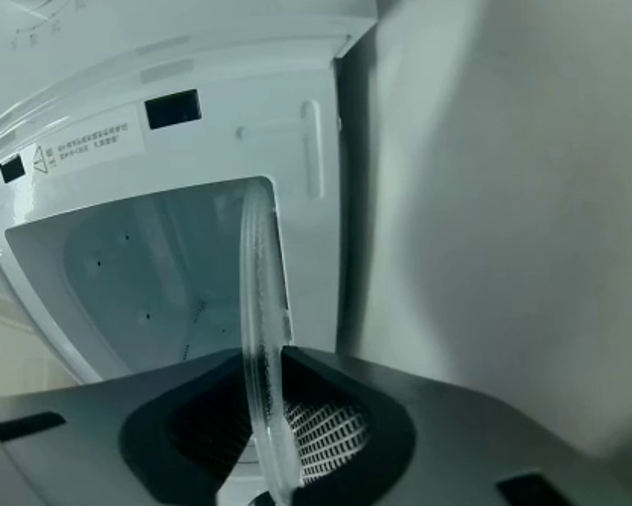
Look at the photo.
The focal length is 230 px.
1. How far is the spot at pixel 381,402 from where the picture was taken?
It's roughly 0.065 meters from the lens.
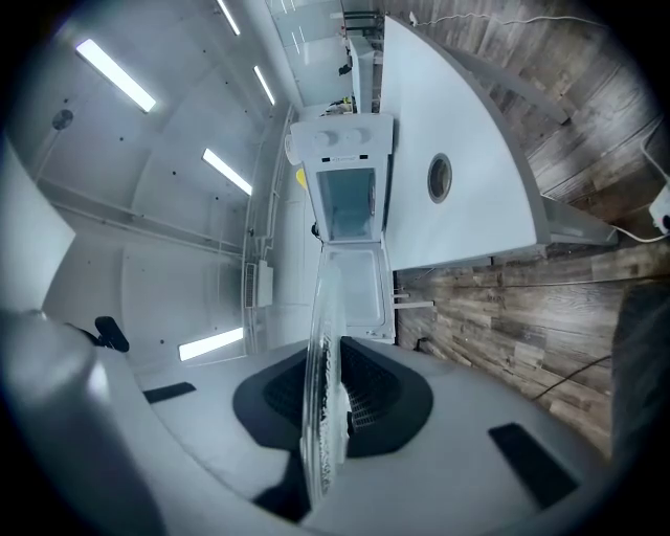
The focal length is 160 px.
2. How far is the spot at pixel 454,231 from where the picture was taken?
It's roughly 0.156 meters from the lens.
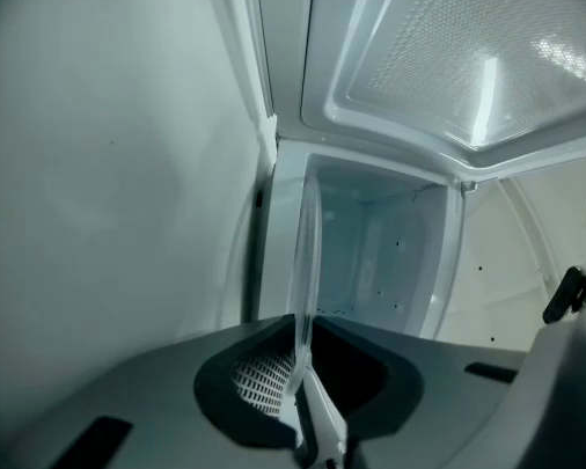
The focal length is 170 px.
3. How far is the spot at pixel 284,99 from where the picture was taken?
It's roughly 0.095 meters from the lens.
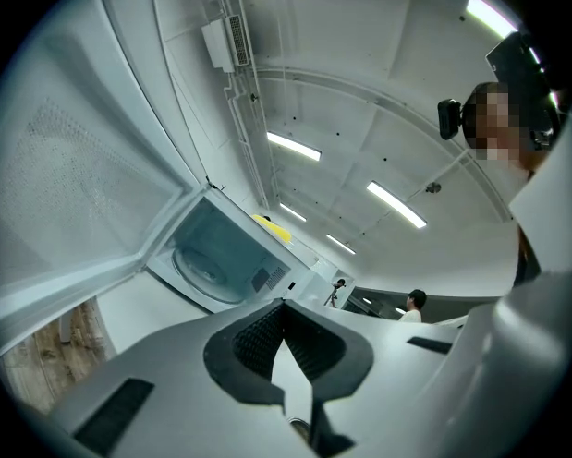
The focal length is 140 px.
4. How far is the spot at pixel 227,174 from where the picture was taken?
It's roughly 3.576 meters from the lens.
